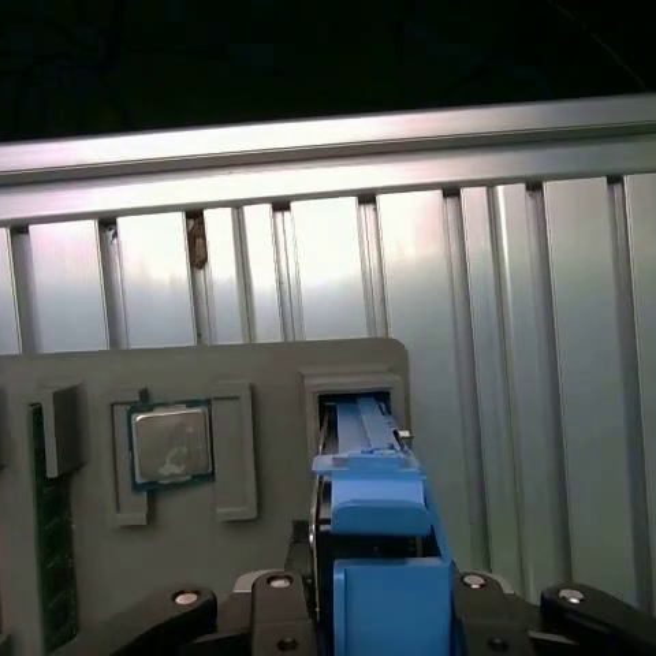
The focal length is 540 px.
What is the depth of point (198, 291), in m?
0.251
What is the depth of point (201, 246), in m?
0.250
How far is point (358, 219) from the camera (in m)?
0.252
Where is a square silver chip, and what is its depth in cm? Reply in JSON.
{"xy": [170, 433], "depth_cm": 23.2}
